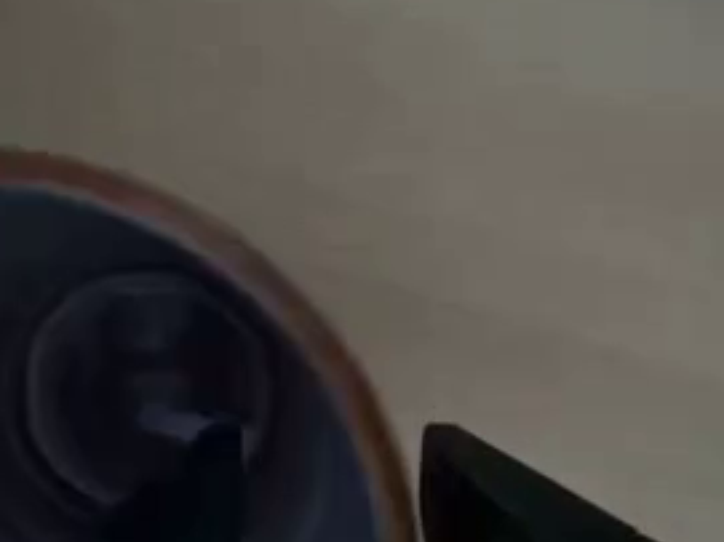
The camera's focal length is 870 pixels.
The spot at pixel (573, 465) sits 186 millimeters from the camera.
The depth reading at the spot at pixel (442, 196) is 179 millimeters.
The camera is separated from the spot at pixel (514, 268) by 182 millimeters.
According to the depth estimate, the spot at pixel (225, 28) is 172 millimeters from the camera.
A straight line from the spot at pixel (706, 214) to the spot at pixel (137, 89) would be 118 millimeters long.
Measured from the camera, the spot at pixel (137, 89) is 171 millimeters away.
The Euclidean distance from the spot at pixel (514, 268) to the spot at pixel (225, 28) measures 76 millimeters.
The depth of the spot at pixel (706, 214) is 185 millimeters.
